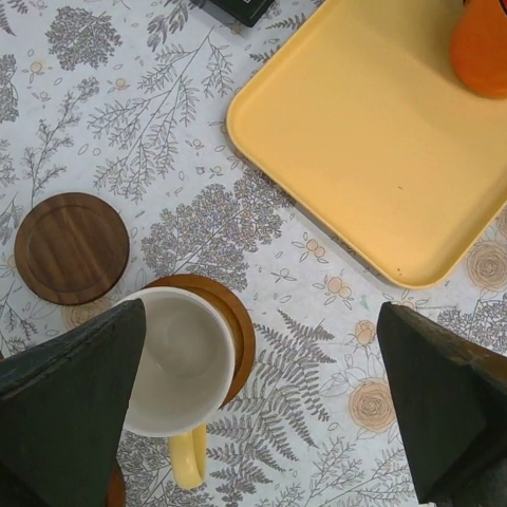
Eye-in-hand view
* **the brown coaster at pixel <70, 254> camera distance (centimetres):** 36
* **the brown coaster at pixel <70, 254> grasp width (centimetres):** 9
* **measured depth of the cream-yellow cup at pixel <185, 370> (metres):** 0.34
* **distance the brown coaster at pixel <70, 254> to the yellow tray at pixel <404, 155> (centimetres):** 28
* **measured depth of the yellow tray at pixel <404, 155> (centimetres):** 37
